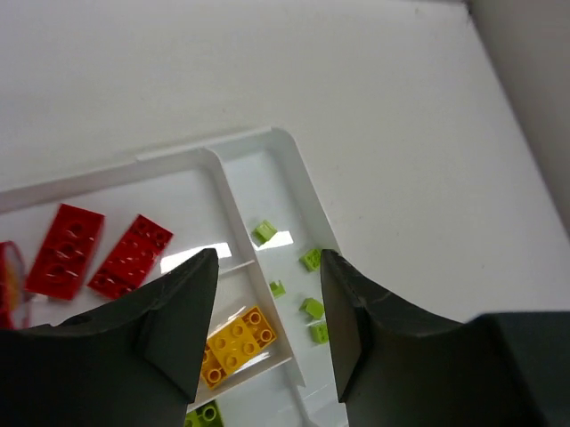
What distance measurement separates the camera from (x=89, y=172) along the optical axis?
0.247 meters

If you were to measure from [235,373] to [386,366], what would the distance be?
9.44 inches

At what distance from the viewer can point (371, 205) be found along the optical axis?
37.4 cm

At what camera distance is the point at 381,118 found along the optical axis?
41.4cm

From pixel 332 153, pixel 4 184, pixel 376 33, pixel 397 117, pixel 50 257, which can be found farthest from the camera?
pixel 376 33

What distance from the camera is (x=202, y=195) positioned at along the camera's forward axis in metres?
0.308

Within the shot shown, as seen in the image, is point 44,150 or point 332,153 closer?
point 44,150

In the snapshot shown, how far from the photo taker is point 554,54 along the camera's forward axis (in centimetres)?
49.3

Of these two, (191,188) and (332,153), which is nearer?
(191,188)

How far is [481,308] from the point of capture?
0.390 meters

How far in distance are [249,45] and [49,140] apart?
21.8 centimetres

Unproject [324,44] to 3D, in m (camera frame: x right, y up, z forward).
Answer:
(0.045, 0.208, 0.414)

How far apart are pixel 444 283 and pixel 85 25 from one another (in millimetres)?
441

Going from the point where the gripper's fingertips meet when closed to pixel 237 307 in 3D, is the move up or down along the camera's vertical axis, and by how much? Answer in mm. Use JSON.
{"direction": "down", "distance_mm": 59}

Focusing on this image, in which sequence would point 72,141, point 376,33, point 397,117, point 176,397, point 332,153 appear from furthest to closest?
point 376,33 > point 397,117 > point 332,153 > point 72,141 > point 176,397

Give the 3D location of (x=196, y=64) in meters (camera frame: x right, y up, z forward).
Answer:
(-0.091, 0.154, 0.345)

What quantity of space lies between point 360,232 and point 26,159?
11.81 inches

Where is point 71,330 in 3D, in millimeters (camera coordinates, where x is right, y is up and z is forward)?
(-40, -21, 63)

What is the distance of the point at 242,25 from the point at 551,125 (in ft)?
1.532

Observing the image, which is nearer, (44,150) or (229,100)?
(44,150)

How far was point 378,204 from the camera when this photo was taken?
0.378 m

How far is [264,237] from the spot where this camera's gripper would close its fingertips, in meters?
0.158

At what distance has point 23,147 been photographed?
271 mm

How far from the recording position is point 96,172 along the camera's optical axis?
25.0cm

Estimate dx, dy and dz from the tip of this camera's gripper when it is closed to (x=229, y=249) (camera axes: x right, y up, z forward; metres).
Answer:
(-0.044, -0.011, 0.154)

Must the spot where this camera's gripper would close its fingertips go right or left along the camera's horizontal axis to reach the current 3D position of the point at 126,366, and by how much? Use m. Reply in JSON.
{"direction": "left", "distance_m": 0.024}

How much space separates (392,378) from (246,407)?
0.254 metres
